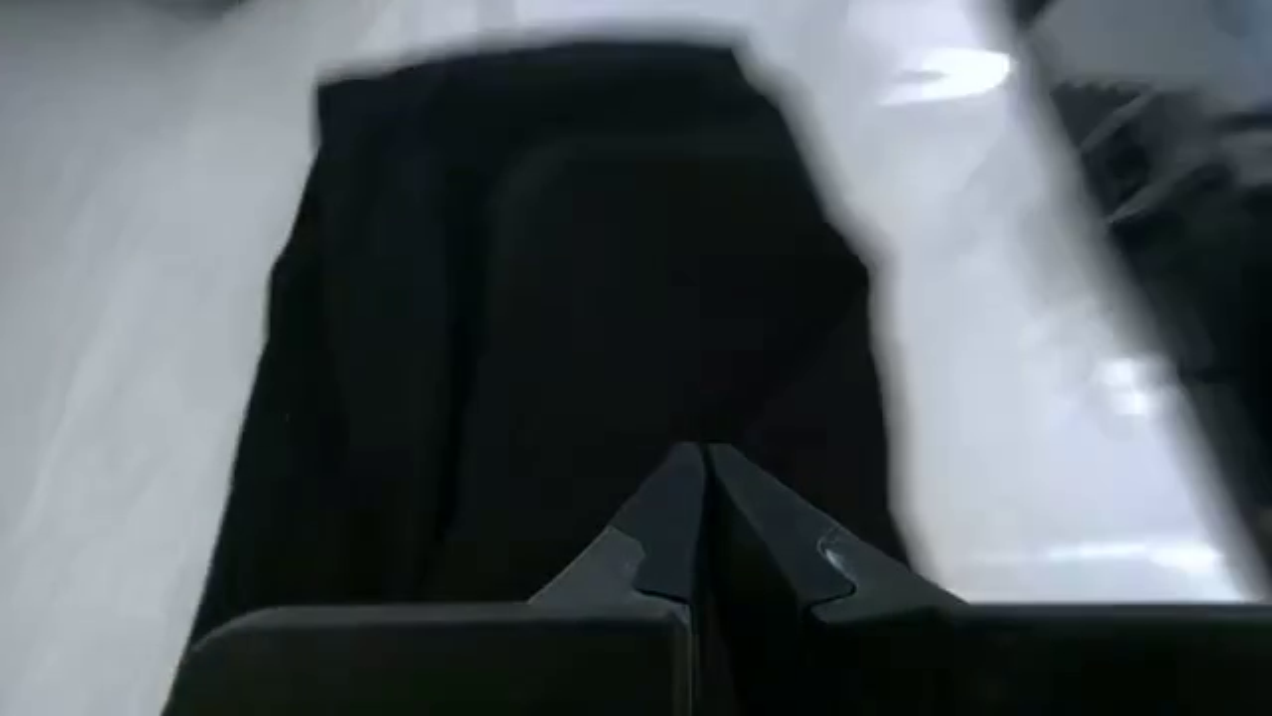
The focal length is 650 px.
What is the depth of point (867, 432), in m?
0.252
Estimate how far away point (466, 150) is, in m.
0.292
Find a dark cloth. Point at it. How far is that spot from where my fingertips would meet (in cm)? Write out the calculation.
Where the fingertips would meet: at (701, 477), depth ≈ 11.0 cm
Dark cloth: at (571, 281), depth ≈ 26.4 cm
Ahead = object depth − fingertip depth = 26.4 − 11.0 = 15.4 cm
Right of the fingertips ≈ -3.9 cm
Down from the fingertips ≈ -5.3 cm
Straight-line distance = √(ahead² + right² + down²) = √(15.4² + (-3.9)² + (-5.3)²) = 16.7 cm
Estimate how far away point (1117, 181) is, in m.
0.302
